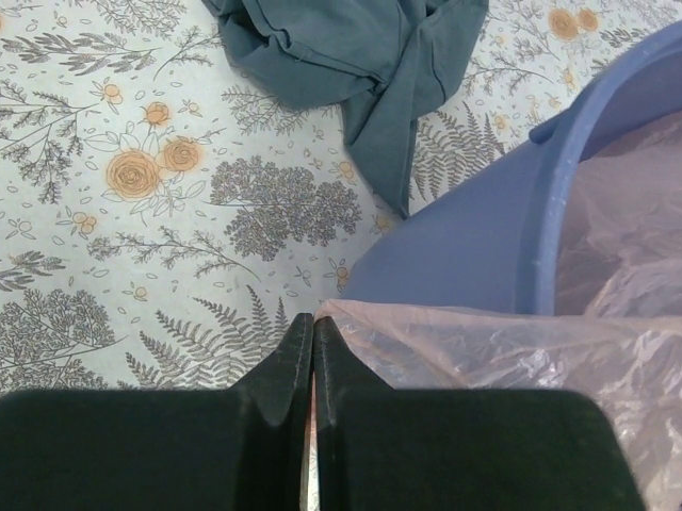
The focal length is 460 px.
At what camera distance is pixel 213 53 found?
0.391 metres

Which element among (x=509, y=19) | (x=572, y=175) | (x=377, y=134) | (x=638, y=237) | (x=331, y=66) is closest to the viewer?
(x=572, y=175)

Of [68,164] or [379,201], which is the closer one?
[68,164]

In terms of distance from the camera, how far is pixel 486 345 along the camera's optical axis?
0.441ft

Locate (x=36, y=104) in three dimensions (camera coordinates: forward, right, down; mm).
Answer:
(338, -232, -115)

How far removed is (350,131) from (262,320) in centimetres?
18.5

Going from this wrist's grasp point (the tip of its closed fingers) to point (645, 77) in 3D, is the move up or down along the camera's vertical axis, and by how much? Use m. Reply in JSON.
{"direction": "up", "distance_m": 0.087}

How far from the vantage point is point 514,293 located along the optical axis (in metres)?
0.134

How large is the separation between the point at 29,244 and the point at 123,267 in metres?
0.066

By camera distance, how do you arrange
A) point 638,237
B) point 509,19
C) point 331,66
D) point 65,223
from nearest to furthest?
1. point 638,237
2. point 65,223
3. point 331,66
4. point 509,19

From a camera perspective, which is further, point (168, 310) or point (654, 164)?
point (168, 310)

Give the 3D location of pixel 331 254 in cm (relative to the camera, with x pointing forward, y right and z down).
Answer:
(39.6, -0.8, 0.0)

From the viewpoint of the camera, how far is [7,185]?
323mm

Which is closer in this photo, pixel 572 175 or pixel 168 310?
pixel 572 175

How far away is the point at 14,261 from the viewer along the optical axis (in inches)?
12.46

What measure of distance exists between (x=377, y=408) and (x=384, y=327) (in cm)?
11.1

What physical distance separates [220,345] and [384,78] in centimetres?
26.7

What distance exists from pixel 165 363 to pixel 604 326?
11.76 inches

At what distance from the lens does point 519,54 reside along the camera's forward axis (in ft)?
1.649

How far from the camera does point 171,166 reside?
0.363 meters

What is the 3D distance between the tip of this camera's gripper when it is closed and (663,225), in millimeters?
157

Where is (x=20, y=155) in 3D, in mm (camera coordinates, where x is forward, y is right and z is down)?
(329, -238, -74)

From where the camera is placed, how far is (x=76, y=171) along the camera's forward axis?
1.115 feet

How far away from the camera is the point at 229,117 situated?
0.386 meters

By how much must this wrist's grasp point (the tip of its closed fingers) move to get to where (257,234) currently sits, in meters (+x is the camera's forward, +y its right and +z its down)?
(0.228, -0.061, -0.037)

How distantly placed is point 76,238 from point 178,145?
107 mm

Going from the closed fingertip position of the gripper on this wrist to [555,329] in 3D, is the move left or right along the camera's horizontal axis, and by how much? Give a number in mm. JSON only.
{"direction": "right", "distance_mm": 69}
